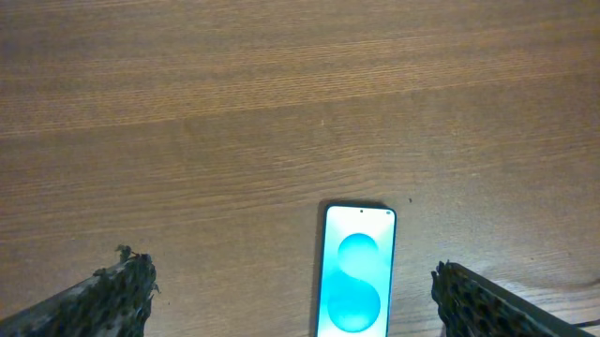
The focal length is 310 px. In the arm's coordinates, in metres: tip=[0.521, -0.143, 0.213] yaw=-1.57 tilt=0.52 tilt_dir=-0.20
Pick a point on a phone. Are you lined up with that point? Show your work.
Phone: at (359, 228)
Spot straight below the gripper: (274, 212)
Error right in the image ≈ 0.088 m
Error up in the image ≈ -0.016 m
Image right, in the arm's axes = (cos(yaw), sin(yaw)) = (cos(-1.57), sin(-1.57)) = (0.001, -1.000)
Image up, in the arm's axes = (-sin(yaw), cos(yaw)) = (1.000, 0.001)
Move = error right · image right + error up · image up = 0.088 · (0.001, -1.000) + (-0.016) · (1.000, 0.001) = (-0.016, -0.088) m
Target = tip + move = (0.521, -0.143) + (-0.016, -0.088) = (0.505, -0.231) m
Distance to move = √((-0.016)² + (-0.088)²) = 0.089 m
Lined up (within 0.02 m)? 0.089 ≥ 0.02, so no
